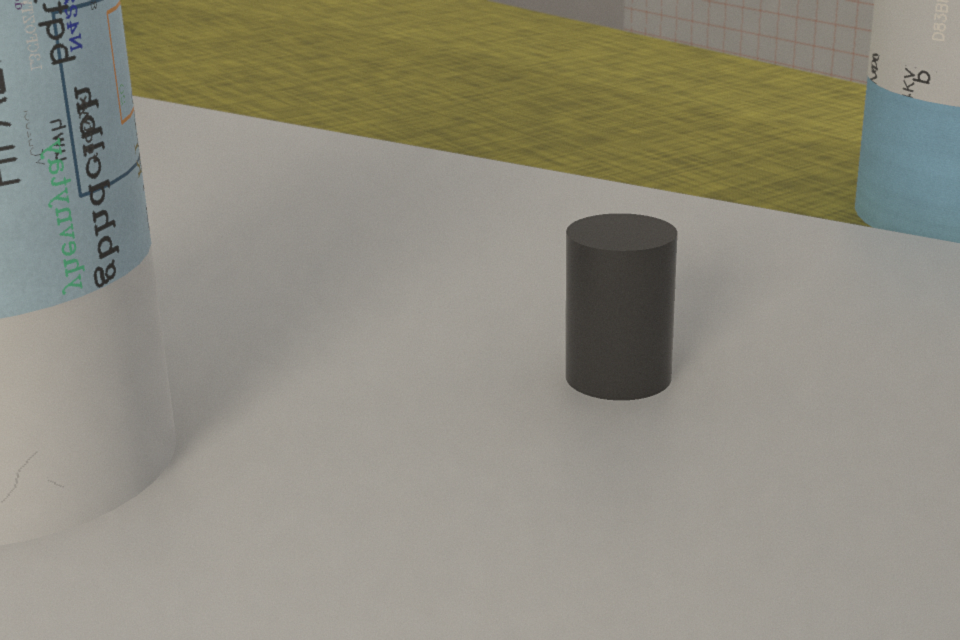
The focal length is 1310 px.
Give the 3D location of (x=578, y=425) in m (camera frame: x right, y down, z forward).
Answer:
(0.019, 0.020, 0.252)

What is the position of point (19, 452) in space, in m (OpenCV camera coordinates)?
(-0.075, 0.022, 0.212)

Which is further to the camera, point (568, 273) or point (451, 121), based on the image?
point (451, 121)

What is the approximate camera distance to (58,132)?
20.0 centimetres

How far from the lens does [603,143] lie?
1.509 feet

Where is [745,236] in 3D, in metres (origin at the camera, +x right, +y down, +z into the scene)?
(0.070, -0.022, 0.346)

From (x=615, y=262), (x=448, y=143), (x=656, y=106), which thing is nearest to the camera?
(x=615, y=262)

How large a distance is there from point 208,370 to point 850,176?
233 mm

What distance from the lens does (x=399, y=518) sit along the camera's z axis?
22.2 cm

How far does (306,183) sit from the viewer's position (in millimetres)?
397

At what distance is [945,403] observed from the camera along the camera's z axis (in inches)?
10.10

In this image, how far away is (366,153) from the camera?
1.395 ft

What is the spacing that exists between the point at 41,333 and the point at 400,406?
77 mm

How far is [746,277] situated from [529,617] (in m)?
0.147

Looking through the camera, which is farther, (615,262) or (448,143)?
(448,143)

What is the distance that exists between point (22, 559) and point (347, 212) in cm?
17.6

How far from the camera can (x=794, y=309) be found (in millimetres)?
301

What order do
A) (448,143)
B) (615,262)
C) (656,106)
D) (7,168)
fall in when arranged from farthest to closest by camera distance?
(656,106) > (448,143) > (615,262) > (7,168)

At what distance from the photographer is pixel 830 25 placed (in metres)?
1.694

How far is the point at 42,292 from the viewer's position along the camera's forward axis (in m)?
0.206

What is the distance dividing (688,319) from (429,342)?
0.059 m

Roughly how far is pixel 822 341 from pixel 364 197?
5.99 inches
